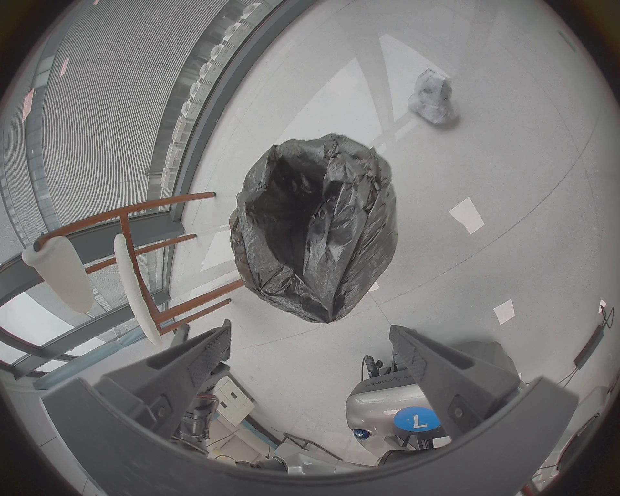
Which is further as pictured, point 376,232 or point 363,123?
point 363,123

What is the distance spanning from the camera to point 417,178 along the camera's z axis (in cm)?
31.4

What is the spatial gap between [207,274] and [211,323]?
505 millimetres

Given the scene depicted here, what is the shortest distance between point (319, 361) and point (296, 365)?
0.558 ft

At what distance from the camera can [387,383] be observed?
0.879 feet

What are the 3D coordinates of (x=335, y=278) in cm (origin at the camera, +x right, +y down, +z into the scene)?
(2.6, 2.8, 16.2)

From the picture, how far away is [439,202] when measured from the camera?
300 millimetres

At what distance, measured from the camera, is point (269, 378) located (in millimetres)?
927

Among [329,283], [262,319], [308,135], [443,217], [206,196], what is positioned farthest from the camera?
[262,319]

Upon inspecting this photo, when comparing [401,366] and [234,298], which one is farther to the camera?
[234,298]

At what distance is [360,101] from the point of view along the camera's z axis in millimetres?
309

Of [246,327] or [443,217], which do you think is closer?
[443,217]

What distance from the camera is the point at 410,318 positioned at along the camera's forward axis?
39.8cm

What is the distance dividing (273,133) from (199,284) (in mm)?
1037

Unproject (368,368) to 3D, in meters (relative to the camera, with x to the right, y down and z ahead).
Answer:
(0.169, 0.334, 0.391)

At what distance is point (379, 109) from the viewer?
29.9cm

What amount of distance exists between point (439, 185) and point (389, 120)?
186mm

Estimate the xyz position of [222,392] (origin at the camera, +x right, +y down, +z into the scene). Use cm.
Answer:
(-83.7, 137.9, 117.9)

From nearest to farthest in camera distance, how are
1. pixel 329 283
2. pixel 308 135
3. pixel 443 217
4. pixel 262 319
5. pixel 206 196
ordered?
pixel 329 283 → pixel 443 217 → pixel 308 135 → pixel 206 196 → pixel 262 319

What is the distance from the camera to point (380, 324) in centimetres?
44.8

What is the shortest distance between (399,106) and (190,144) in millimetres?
845

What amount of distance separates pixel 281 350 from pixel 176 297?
1.508 m

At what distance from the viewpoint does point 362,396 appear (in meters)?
0.277
